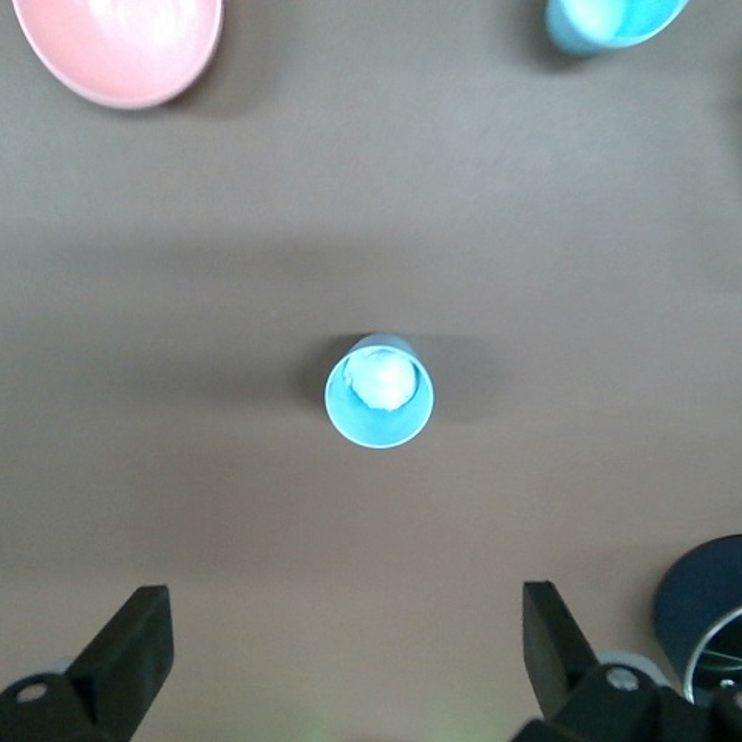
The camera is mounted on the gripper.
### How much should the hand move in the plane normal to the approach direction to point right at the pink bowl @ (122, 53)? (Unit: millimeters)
Left by 175mm, then up by 256mm.

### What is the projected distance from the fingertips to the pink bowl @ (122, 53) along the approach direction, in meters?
0.291m.

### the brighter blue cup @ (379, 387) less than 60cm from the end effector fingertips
Yes.

